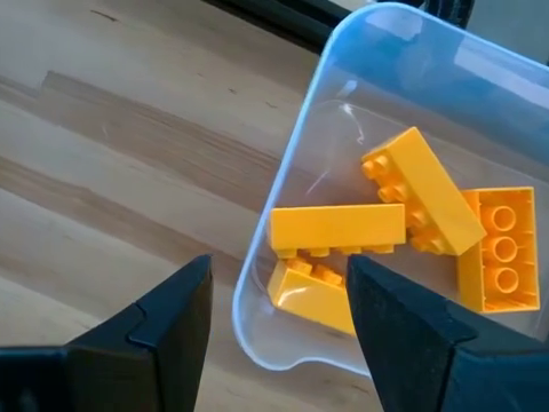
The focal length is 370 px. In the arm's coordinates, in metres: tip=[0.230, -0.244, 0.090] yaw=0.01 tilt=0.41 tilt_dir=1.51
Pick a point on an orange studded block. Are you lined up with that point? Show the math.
Orange studded block: at (305, 290)
Spot straight below the gripper: (261, 249)
Offset right in the picture ≈ 0.019 m
Offset up in the picture ≈ -0.017 m
Picture right, in the arm's axes = (cos(yaw), sin(yaw)) = (cos(0.01), sin(0.01)) = (1.000, 0.010)
Picture up, in the arm's axes = (-sin(yaw), cos(yaw)) = (-0.010, 1.000)
Move = offset right × picture right + offset up × picture up = 0.019 × (1.000, 0.010) + (-0.017) × (-0.010, 1.000) = (0.019, -0.017) m
New position = tip + move = (0.230, -0.244) + (0.019, -0.017) = (0.249, -0.261) m
Length of the move = √(0.019² + (-0.017)²) = 0.025 m
Lined up (within 0.02 m)? 0.025 ≥ 0.02, so no
